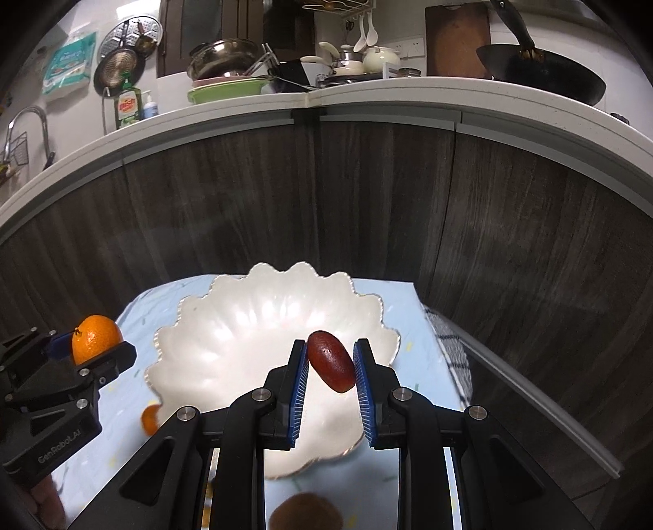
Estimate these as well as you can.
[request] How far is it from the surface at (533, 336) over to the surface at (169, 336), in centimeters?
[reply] About 49.0 cm apart.
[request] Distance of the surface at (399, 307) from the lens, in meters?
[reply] Looks like 0.370 m.
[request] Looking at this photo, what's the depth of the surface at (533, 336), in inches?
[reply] 10.4 in from the camera.
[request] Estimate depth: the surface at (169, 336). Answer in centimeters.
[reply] Approximately 26.4 cm.
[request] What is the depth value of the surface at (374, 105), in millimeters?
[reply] Around 357 mm.
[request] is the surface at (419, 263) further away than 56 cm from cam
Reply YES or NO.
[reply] NO
